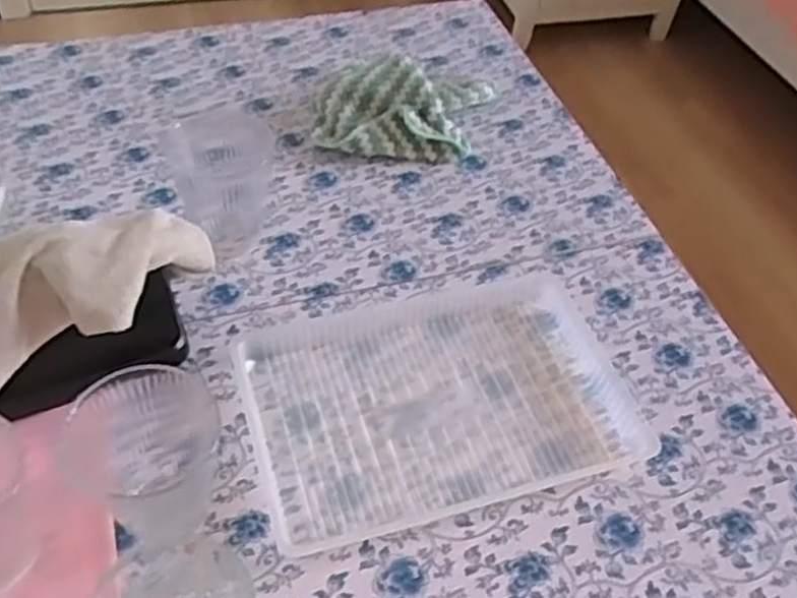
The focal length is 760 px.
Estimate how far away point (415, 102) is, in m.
0.666
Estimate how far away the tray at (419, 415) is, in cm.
50.4
